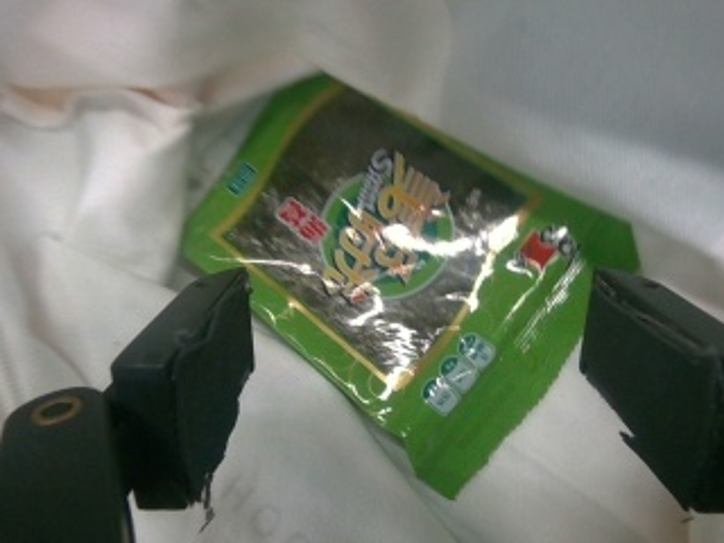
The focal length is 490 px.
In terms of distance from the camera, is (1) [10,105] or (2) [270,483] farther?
(1) [10,105]

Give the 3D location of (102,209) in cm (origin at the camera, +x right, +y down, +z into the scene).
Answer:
(-8.8, -2.1, 17.0)

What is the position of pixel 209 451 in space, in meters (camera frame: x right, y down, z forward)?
(-0.022, 0.027, 0.073)

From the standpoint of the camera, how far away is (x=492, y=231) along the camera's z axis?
175 millimetres

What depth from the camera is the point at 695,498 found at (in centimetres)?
6.6

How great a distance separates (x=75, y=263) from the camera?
0.167m

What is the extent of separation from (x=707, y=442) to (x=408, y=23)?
0.133m

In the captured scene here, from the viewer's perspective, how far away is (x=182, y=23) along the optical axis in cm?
14.3

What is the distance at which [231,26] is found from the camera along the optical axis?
147 mm

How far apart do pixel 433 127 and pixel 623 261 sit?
8.2 centimetres

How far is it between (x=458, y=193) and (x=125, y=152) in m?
0.119

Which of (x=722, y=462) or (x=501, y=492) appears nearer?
(x=722, y=462)

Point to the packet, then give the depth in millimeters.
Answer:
[394, 261], 181 millimeters

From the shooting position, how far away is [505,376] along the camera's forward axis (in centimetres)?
16.7

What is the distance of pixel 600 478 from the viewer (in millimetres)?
164

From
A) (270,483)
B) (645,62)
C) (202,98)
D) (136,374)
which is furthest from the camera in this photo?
(202,98)

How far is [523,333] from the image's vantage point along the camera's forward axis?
0.547 ft

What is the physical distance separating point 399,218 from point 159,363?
0.132m
